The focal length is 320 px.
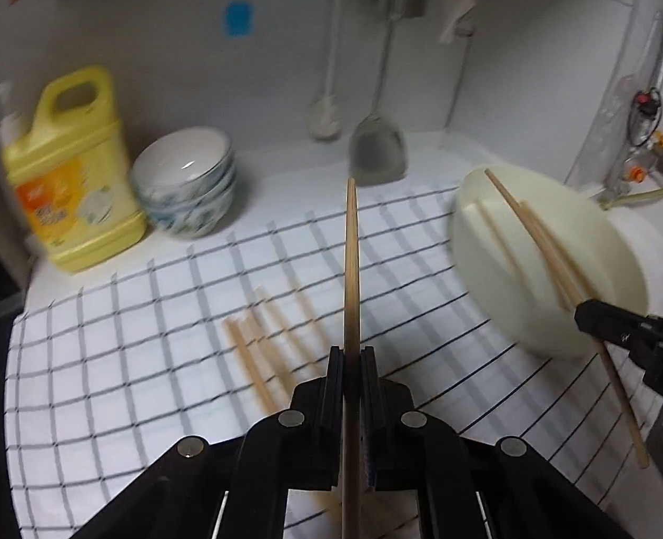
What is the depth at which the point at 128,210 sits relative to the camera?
0.310 m

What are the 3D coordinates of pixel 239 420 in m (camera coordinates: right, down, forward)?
(-0.074, 0.118, 0.229)

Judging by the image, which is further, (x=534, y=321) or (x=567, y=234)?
(x=567, y=234)

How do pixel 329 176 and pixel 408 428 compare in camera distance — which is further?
pixel 329 176

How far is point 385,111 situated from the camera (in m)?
0.488

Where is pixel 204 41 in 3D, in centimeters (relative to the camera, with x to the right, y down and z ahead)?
(-15.2, -26.4, 28.6)

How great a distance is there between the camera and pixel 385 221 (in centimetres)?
39.5

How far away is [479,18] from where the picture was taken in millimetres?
399

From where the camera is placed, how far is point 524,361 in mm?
280

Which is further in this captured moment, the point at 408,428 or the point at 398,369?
the point at 398,369

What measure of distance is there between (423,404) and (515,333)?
123 millimetres

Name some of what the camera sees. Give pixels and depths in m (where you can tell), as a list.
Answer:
- black grid (140, 344): 0.262 m
- faucet (662, 175)
- spatula (378, 148): 0.419 m
- wooden chopstick (351, 260)
- yellow detergent jug (71, 169)
- cream holder (604, 246): 0.354 m

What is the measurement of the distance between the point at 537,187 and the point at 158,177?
517 millimetres

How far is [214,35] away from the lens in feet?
0.938

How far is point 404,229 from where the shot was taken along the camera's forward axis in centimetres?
39.6

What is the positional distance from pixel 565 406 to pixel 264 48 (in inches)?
20.94

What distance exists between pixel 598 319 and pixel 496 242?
0.250 metres

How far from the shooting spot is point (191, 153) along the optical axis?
33.5 centimetres
